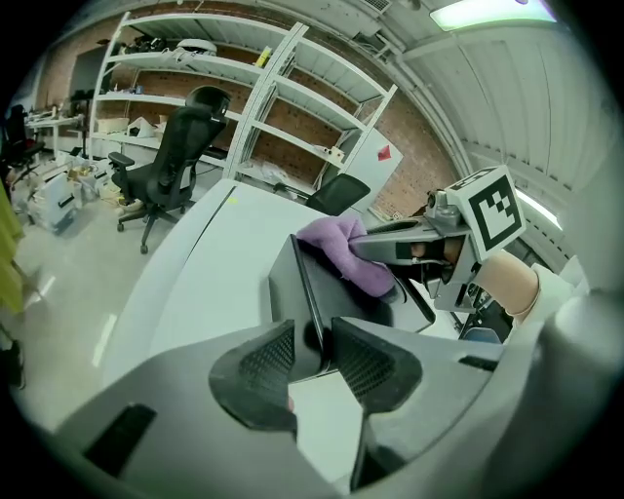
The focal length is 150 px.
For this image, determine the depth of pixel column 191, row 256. 17.0 centimeters
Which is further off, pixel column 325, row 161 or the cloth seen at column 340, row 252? Pixel column 325, row 161
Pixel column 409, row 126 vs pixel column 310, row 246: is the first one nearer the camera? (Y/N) N
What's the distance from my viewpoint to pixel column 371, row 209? 236.9 centimeters
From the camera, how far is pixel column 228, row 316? 14.6 centimeters
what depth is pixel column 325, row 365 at 9.5 centimeters
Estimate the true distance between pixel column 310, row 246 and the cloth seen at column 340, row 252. 3.9 centimeters
